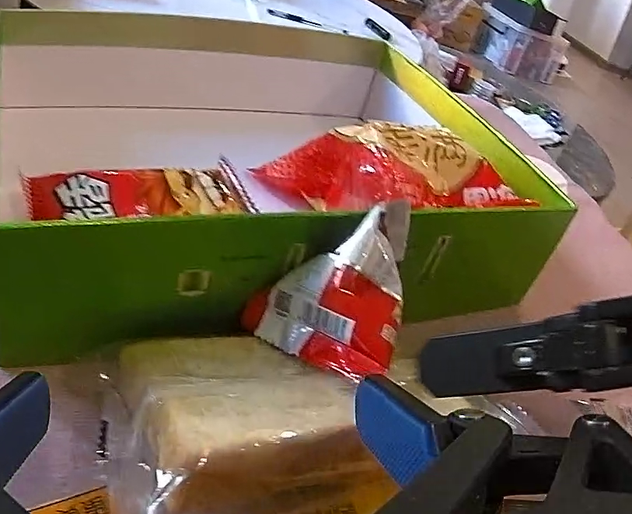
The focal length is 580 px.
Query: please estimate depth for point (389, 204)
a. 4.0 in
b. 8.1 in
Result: b.
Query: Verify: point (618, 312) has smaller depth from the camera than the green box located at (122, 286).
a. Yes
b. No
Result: a.
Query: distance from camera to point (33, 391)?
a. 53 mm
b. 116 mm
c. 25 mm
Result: b.
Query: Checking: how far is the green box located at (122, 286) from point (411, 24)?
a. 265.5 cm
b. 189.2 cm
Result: a.
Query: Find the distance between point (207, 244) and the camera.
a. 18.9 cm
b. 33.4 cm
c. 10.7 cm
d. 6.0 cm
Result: a.
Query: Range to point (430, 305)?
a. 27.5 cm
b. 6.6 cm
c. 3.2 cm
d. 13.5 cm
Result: a.
